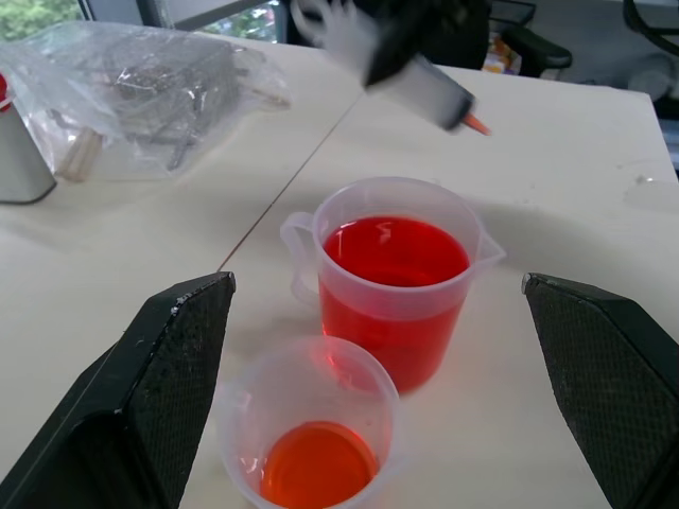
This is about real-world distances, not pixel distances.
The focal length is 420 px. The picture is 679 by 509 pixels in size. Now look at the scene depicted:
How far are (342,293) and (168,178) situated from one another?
10.56 inches

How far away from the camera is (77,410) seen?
55mm

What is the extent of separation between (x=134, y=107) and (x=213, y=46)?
0.142 metres

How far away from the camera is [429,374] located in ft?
0.808

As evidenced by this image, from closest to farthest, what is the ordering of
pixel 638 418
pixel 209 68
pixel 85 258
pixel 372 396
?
pixel 638 418, pixel 372 396, pixel 85 258, pixel 209 68

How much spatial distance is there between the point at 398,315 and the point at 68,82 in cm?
34.5

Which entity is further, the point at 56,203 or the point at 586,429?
the point at 56,203

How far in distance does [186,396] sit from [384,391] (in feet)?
0.375

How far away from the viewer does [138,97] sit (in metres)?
0.383

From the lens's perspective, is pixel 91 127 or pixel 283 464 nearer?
pixel 283 464

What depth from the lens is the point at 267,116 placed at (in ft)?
1.599

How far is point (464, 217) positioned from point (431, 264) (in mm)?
33

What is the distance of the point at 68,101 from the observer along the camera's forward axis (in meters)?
0.350

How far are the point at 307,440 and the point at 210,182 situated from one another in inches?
10.35

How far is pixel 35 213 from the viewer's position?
355mm

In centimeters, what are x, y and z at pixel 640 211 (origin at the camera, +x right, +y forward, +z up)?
(27.7, 38.1, 4.2)

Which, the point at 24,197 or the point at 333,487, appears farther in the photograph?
the point at 24,197

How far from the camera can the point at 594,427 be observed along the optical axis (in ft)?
0.243

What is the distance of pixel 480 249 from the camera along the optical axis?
0.711ft

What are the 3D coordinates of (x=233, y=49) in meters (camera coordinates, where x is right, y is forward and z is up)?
(-0.123, 0.485, 0.243)

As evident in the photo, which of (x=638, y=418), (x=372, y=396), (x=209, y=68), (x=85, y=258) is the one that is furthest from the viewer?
(x=209, y=68)

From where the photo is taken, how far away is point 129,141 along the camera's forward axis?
1.217 ft

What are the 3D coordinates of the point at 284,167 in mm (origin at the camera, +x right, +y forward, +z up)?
(-54, 415, 89)
